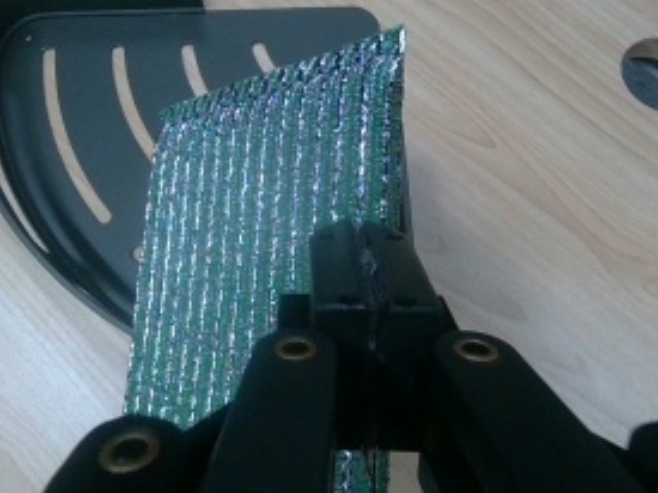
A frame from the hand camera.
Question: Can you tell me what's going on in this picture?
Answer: A black gripper is over a glittery, ribbed scouring pad that partly covers a dark slotted tray on a light wood-grain surface.

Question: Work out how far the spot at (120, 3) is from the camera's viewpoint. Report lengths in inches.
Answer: It's about 11.5 inches away.

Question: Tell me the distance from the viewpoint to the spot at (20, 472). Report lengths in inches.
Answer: It's roughly 8.9 inches from the lens.

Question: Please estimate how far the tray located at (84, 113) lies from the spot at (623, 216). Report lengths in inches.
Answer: Looks like 11.4 inches.

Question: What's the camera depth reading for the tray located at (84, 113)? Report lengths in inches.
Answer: 11.0 inches.

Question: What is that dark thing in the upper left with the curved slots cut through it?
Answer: A black slotted corner tray or shelf.

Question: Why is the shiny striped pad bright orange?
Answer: It isn't orange; it's green and silver.

